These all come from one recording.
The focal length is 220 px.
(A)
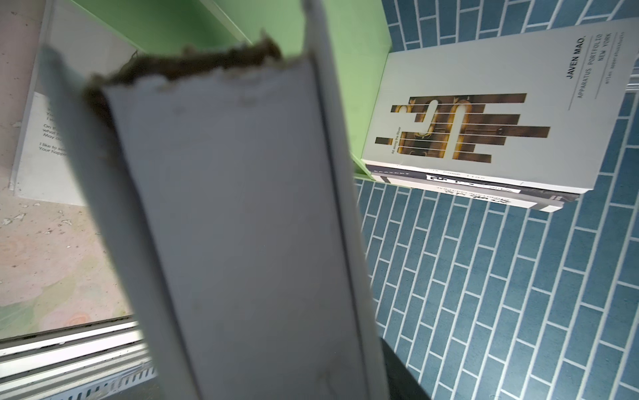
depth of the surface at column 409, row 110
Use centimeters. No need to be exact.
33
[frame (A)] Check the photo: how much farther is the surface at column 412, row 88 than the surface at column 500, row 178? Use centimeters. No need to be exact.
5
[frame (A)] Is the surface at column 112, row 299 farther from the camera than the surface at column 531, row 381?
no
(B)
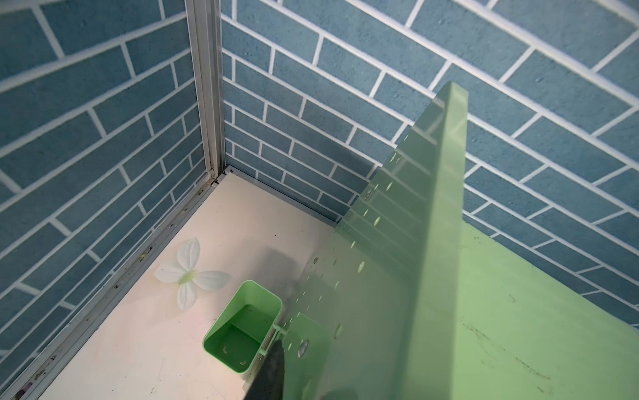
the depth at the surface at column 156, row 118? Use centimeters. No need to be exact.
33
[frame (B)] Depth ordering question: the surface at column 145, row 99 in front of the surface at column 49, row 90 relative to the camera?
no
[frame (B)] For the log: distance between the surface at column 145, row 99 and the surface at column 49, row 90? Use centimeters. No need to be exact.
11
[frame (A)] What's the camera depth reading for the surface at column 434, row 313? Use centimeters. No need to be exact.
66
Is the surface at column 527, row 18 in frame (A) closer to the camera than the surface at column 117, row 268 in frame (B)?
no
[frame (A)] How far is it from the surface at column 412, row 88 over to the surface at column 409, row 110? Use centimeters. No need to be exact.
3
